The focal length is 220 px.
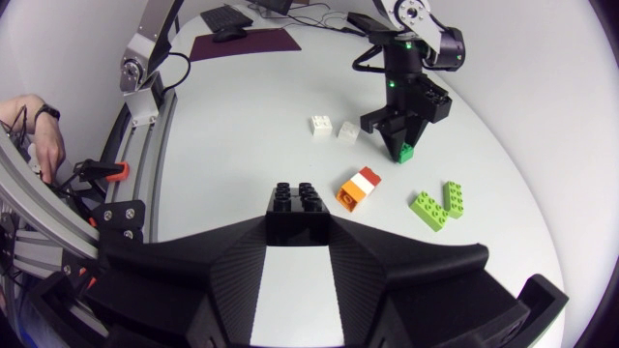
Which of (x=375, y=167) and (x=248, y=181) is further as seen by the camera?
(x=375, y=167)

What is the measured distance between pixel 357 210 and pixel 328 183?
5.9cm

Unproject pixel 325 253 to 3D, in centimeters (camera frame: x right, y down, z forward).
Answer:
(3.0, 11.3, 25.6)

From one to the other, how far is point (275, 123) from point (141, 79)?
0.250 metres

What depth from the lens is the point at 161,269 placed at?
0.117 ft

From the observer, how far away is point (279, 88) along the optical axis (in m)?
0.468

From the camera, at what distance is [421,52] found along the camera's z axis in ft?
0.788

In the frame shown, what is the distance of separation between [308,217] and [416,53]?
10.38 inches

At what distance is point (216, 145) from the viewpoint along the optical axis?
1.134 ft

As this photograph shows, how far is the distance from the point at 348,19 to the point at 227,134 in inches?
39.79

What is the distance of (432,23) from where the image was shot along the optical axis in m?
0.205

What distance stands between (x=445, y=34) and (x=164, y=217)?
18.45 inches

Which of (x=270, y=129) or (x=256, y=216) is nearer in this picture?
(x=256, y=216)

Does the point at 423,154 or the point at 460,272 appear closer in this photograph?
the point at 460,272

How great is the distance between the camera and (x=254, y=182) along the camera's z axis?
1.017ft

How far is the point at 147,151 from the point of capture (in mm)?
273

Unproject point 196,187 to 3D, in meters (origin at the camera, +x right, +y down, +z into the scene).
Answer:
(-0.151, 0.035, 0.292)

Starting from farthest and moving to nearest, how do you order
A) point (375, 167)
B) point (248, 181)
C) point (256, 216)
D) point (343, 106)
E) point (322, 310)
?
point (343, 106) → point (375, 167) → point (248, 181) → point (256, 216) → point (322, 310)

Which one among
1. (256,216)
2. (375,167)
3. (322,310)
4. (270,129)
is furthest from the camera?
(270,129)

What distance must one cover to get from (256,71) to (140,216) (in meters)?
0.432

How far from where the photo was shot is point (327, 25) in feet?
2.813

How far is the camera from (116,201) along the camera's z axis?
0.701 feet

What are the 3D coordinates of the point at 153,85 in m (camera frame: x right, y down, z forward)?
(-0.250, -0.130, 0.294)
